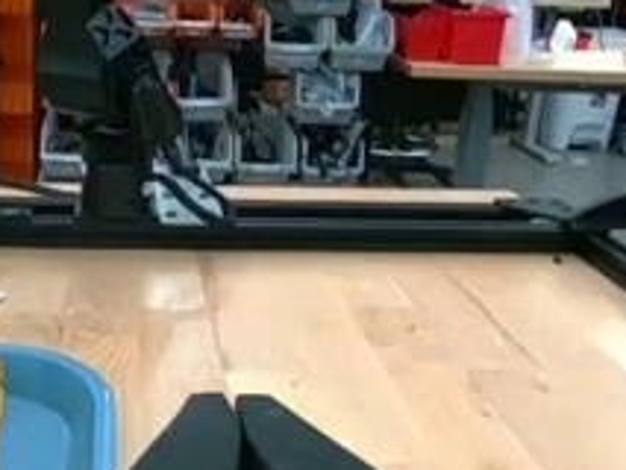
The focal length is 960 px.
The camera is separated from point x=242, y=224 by 70.8 cm.
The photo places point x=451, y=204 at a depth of 79.9 cm.
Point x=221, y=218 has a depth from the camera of 70.9 cm.
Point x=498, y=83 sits 215.3 cm from the camera.
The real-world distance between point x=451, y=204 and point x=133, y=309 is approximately 31.5 cm.
